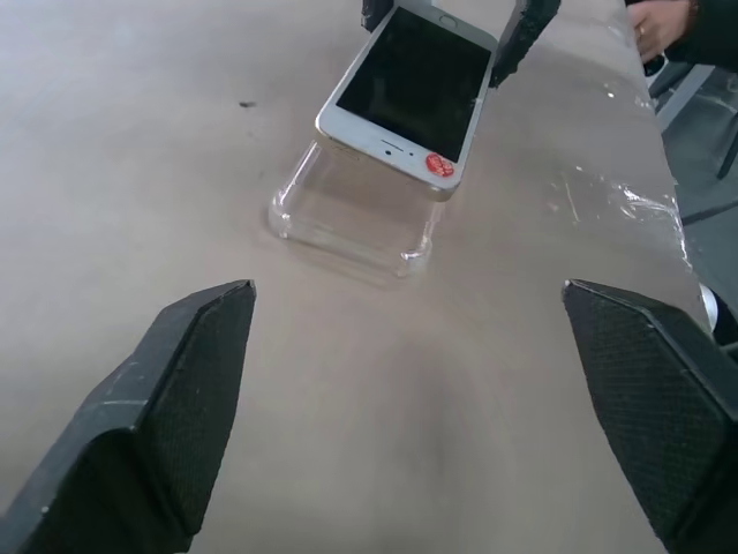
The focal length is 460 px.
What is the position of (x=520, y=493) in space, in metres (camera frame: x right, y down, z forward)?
(0.039, 0.056, 0.117)

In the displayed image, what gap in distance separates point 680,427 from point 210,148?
0.588ft

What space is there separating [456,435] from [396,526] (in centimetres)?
3.0

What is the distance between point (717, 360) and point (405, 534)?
78mm

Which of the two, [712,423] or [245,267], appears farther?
[245,267]

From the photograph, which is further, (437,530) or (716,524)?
(437,530)

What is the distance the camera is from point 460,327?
0.151 meters

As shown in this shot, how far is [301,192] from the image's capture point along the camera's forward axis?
0.589ft

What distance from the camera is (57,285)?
0.131 m

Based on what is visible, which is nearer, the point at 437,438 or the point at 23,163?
the point at 437,438

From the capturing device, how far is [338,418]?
123 millimetres

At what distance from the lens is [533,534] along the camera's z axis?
0.360 ft

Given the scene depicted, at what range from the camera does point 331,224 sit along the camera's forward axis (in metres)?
0.172

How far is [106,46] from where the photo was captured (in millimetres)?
213

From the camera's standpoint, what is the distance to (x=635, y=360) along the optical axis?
0.243ft

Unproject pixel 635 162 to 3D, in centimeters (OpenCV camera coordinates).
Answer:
(14.5, -6.4, 24.5)

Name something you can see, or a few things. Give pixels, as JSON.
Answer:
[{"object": "clear plastic phone case", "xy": [345, 219]}]

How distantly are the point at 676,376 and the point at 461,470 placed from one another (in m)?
0.069
